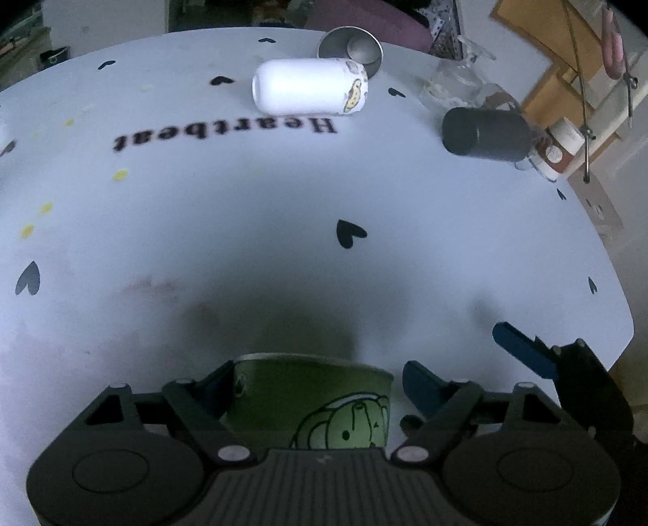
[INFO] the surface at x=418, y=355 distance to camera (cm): 18.9
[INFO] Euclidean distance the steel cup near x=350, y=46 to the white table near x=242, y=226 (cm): 26.7
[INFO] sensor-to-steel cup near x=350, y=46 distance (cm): 26.3
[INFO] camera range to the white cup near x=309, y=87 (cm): 21.9
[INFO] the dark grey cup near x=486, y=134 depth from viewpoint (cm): 25.8
